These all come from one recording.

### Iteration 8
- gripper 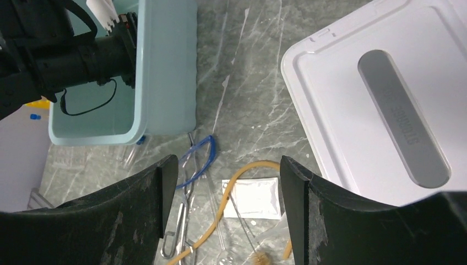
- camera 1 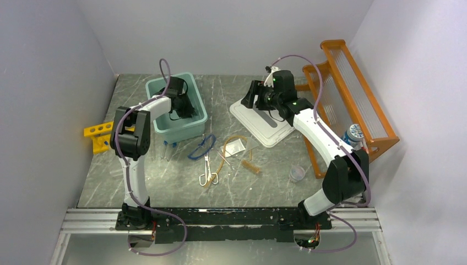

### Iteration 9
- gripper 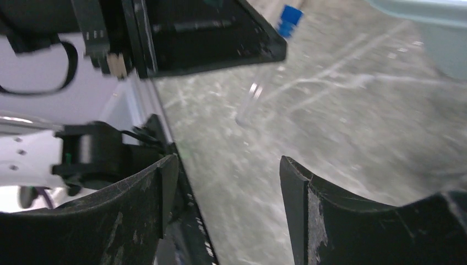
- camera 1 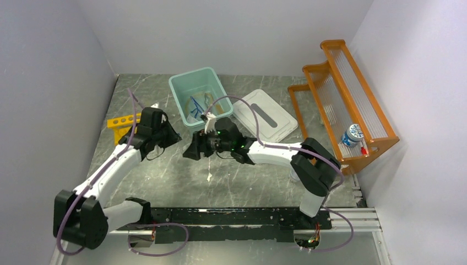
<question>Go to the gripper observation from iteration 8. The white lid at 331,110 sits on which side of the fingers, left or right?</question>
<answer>right</answer>
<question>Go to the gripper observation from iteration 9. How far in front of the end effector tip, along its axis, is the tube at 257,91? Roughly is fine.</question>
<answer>approximately 0.16 meters</answer>
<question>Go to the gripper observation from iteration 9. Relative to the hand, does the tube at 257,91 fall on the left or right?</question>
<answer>right</answer>
